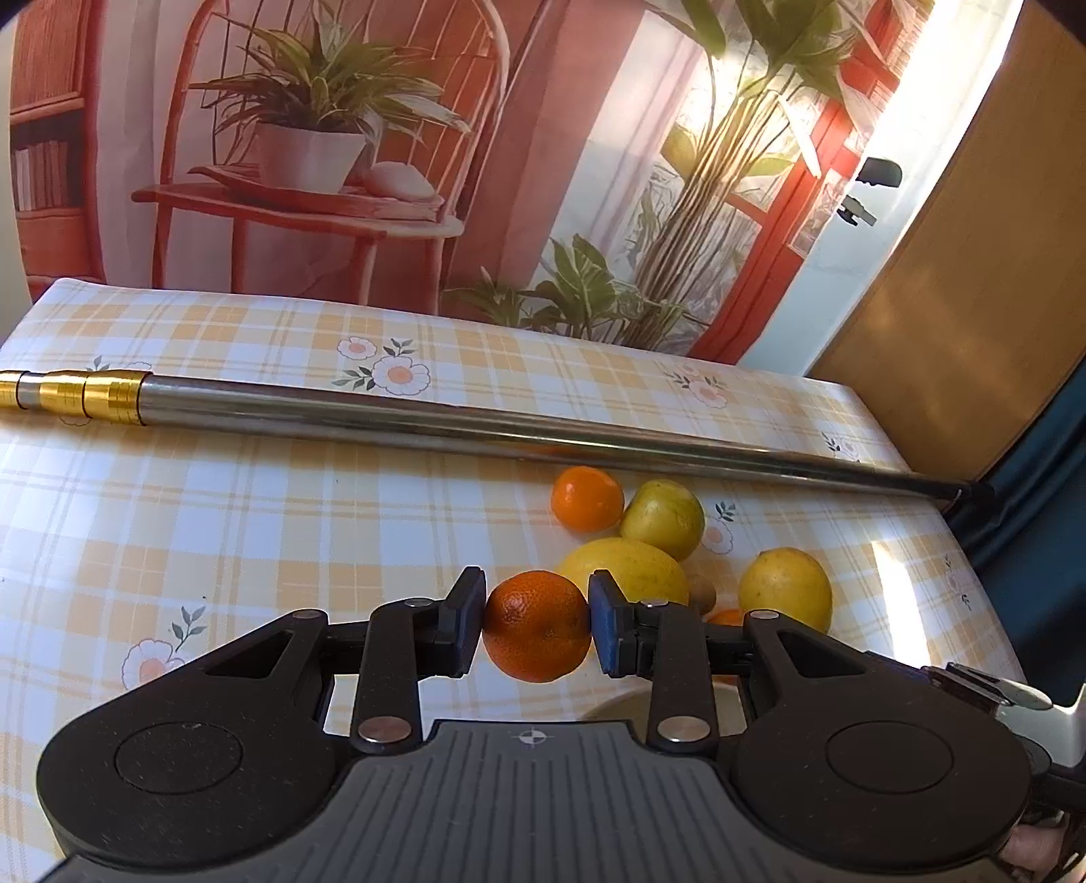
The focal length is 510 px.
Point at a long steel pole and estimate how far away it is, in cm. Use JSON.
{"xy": [119, 397], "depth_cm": 20.4}
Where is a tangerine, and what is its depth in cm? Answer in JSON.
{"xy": [537, 636], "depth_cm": 13.5}
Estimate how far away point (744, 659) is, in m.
0.090
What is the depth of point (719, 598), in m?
0.282
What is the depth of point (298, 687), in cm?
7.0
